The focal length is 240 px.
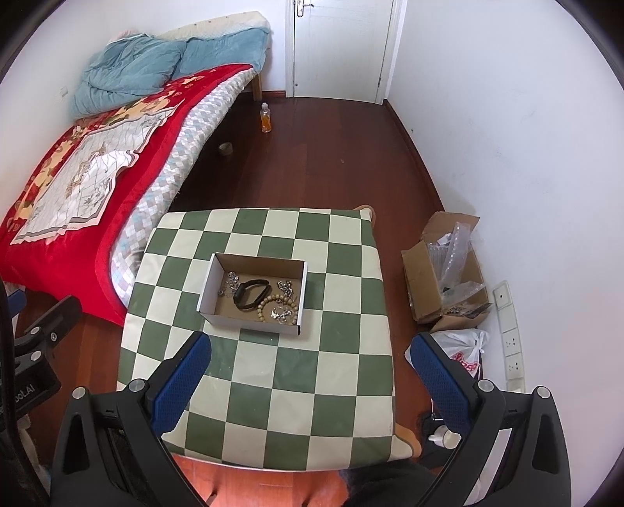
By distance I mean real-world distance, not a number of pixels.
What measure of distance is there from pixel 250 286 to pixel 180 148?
0.621 metres

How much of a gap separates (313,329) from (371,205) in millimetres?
898

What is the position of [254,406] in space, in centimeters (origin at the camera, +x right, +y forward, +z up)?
(-9.4, 35.1, -23.9)

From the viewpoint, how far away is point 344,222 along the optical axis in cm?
54.7

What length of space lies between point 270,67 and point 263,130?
76.4 cm

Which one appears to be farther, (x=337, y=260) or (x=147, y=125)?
(x=147, y=125)

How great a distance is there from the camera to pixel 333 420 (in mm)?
345

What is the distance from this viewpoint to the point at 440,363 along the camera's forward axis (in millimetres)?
80

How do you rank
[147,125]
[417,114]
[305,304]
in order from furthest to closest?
[417,114]
[147,125]
[305,304]

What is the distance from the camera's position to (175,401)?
0.224 feet

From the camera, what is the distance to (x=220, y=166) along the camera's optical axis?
4.186ft

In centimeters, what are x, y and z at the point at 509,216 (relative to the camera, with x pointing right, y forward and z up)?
(68.5, 60.7, 16.8)

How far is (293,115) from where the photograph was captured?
162.3 centimetres

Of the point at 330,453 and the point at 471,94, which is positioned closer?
the point at 330,453

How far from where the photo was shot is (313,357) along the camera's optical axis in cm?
40.0

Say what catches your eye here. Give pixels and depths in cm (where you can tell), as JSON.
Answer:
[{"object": "wooden bead bracelet", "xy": [273, 303]}, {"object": "black wristband", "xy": [252, 293], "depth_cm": 45.1}, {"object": "open cardboard carton", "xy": [440, 281]}, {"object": "green-and-cream checkered table", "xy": [296, 390], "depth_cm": 37.0}, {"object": "red blanket", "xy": [70, 234]}, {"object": "shallow white cardboard box", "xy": [250, 325], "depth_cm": 38.5}]

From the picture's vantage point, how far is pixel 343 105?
1.765 meters

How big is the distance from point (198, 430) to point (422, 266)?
0.829m
